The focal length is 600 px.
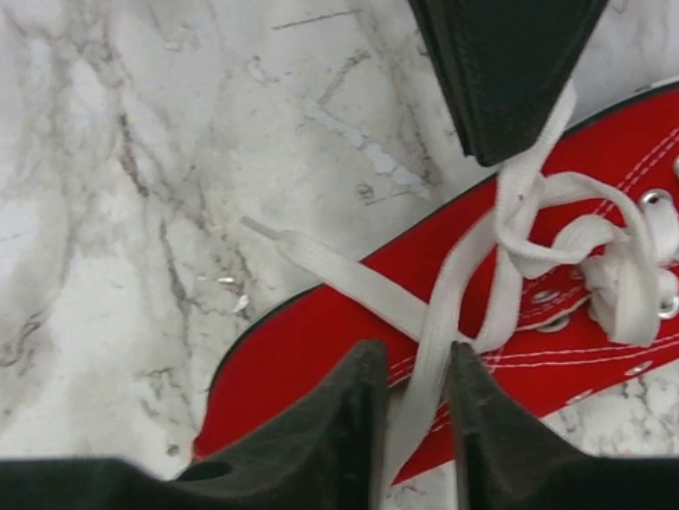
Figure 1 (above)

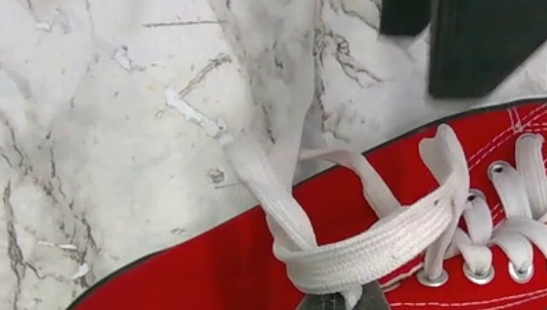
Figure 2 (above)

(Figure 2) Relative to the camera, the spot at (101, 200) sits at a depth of twenty-three centimetres.
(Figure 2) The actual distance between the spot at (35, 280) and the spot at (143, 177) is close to five centimetres.
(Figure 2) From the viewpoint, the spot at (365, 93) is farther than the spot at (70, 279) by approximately four centimetres.
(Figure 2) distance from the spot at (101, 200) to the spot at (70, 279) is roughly three centimetres
